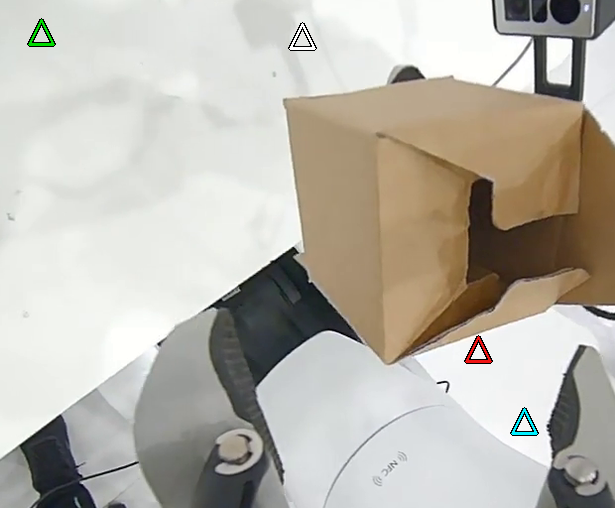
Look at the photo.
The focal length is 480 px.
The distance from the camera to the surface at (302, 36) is forty-four centimetres.
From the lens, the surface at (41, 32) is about thirty-six centimetres away.
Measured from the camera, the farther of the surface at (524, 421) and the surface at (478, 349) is the surface at (524, 421).
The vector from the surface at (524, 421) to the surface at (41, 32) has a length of two hundred ninety-five centimetres.
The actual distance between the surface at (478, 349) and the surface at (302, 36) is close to one hundred ninety centimetres.
